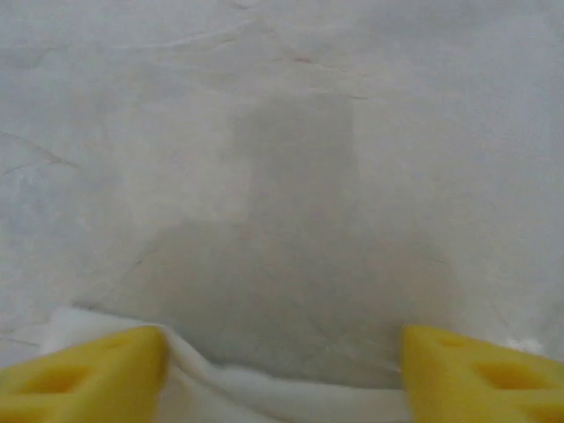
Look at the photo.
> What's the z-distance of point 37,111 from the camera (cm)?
about 8.2 cm
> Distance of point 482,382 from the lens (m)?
about 0.062 m
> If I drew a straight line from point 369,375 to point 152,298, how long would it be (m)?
about 0.062 m
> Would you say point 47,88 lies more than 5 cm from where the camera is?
yes
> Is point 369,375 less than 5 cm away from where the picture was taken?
no
